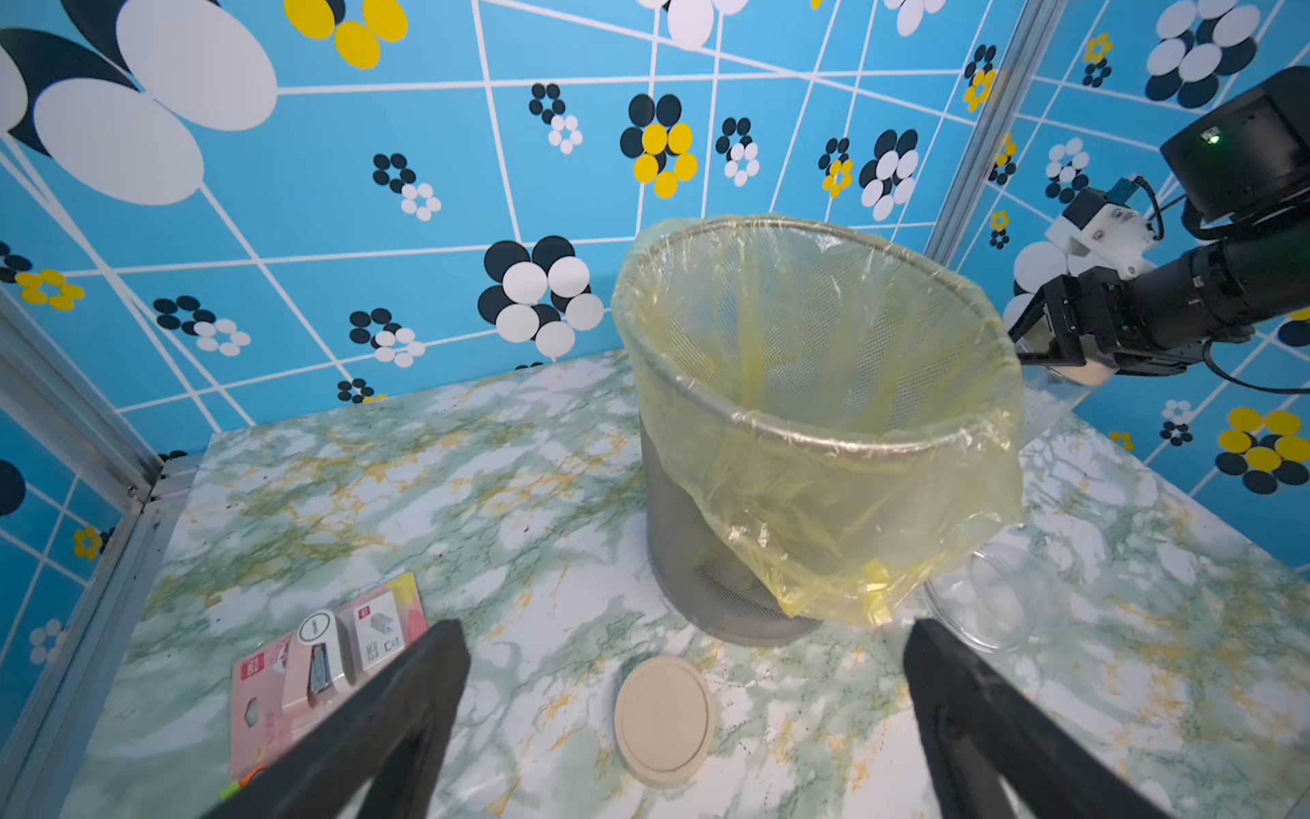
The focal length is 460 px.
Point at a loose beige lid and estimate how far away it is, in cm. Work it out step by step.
Pixel: (664, 719)
Edge pixels: (613, 721), (715, 721)
Apparent size = 715 − 613 = 102 px
True size ≈ 8.0 cm
Depth = focal length × true size / apparent size = 460 × 8.0 / 102 = 36.1 cm
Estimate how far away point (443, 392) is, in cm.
62.1
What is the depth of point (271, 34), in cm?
38.7
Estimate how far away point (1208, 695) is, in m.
0.415
